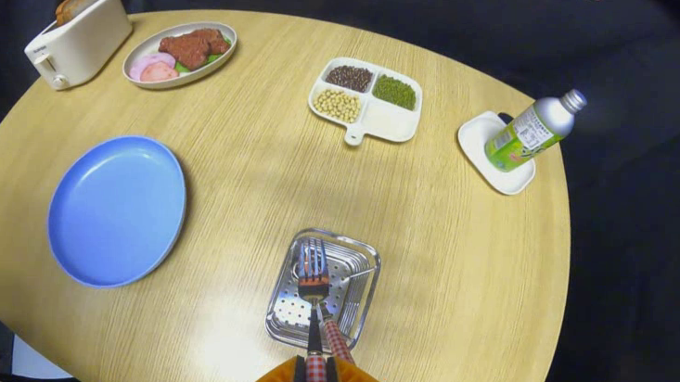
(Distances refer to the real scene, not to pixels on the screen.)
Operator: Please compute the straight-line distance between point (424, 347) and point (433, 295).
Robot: 69 mm
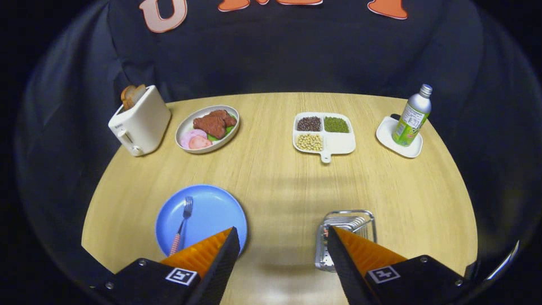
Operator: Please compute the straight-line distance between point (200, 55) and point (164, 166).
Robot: 512 mm
